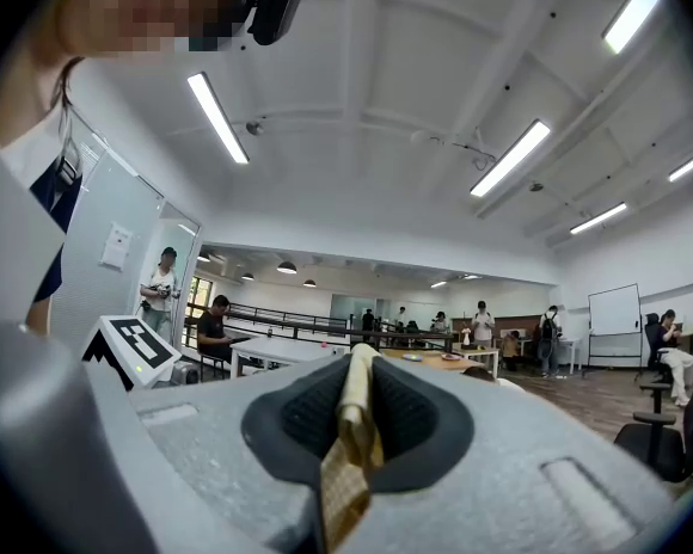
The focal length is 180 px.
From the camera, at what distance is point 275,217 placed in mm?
3277

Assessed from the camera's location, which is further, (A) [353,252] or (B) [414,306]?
(B) [414,306]

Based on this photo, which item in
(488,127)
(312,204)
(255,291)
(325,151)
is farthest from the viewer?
(255,291)

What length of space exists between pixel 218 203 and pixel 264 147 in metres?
1.569

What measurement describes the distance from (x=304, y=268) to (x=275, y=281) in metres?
1.021

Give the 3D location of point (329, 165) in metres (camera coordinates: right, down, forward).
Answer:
(-0.353, -2.134, 3.101)

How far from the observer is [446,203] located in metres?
3.496

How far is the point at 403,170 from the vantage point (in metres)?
2.949

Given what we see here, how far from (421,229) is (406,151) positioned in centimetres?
151.5

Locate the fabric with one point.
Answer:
[350,438]

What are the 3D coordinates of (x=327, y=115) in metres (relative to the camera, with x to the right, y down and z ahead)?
(-0.312, -2.422, 2.133)

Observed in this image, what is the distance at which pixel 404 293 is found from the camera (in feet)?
18.502

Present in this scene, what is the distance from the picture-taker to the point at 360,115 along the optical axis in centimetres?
210.8

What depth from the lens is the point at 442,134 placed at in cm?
210.6

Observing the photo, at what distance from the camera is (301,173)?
3.373 meters

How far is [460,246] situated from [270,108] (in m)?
4.272

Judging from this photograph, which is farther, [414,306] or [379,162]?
[414,306]

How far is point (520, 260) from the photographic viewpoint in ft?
10.864
